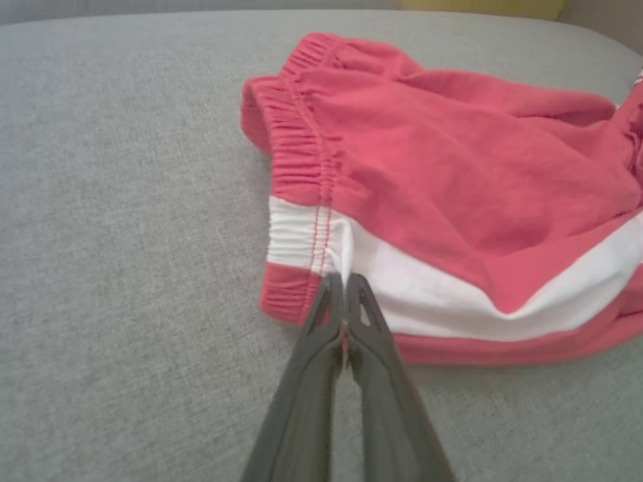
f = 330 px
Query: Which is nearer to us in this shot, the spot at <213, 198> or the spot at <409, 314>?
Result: spot at <409, 314>
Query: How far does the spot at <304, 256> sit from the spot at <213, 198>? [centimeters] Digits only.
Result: 6.9
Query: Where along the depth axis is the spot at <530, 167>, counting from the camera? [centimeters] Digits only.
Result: 13.8
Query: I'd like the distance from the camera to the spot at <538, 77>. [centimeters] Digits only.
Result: 27.7
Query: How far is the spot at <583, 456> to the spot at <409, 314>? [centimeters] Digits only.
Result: 10.2
